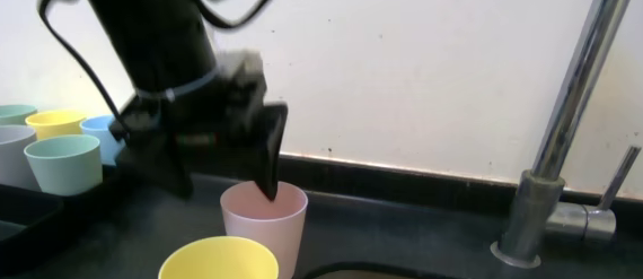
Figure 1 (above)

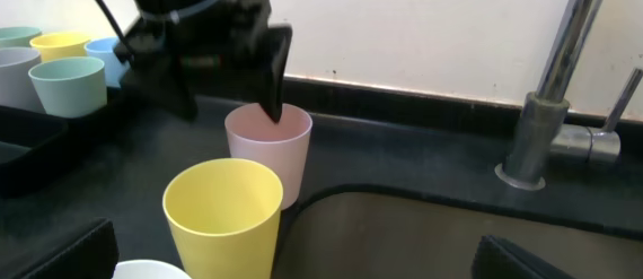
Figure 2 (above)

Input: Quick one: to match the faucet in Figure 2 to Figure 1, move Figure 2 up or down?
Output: down
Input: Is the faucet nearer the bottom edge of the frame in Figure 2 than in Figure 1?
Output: no
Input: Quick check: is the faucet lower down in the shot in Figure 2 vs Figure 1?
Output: no
